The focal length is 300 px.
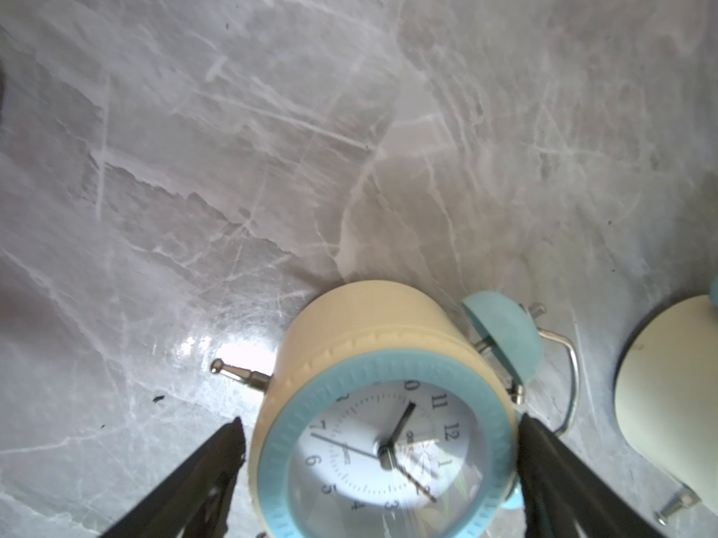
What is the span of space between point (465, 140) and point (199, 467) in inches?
5.28

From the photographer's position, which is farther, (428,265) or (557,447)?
(428,265)

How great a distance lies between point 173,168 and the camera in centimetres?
12.0

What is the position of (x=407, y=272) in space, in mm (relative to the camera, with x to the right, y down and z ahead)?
(22, 2, 132)

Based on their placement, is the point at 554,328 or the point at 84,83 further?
the point at 554,328

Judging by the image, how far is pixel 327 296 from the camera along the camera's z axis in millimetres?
125

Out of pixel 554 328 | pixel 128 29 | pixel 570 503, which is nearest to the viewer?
pixel 570 503

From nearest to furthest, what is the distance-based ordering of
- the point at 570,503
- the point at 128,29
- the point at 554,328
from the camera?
the point at 570,503
the point at 128,29
the point at 554,328

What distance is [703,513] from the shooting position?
0.545ft

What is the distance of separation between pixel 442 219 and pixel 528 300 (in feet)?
0.18

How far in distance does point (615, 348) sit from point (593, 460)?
6.0 centimetres

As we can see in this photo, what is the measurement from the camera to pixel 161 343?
0.13 metres

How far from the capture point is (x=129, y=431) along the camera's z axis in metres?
0.14

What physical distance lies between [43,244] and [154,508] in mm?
115

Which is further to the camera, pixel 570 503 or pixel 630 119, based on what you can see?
pixel 630 119

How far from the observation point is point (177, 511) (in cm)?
6.7

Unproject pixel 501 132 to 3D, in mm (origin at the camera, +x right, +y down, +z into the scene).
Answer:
(59, -53, 122)

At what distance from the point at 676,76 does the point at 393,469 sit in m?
0.19

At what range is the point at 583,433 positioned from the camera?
0.15 metres

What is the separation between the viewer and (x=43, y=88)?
11.3 cm

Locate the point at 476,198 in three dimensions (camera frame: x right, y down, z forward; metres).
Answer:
(0.051, -0.028, 0.127)

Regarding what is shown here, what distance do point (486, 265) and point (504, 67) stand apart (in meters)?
0.07

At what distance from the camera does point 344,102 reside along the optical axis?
11.8 centimetres
